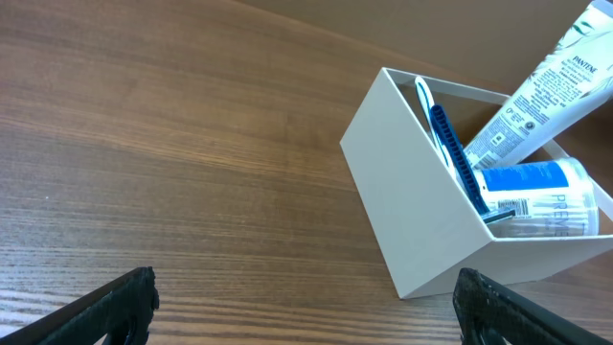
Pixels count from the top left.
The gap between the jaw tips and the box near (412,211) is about one hundred seventy-two millimetres.
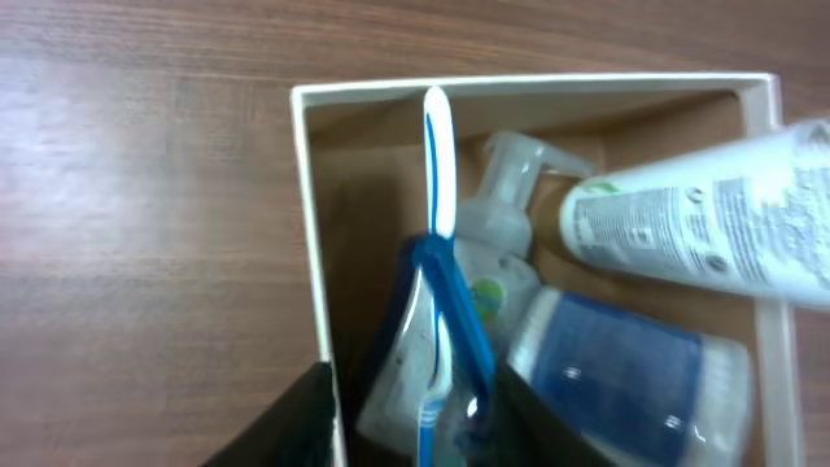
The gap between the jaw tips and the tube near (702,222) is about one hundred nineteen millimetres.
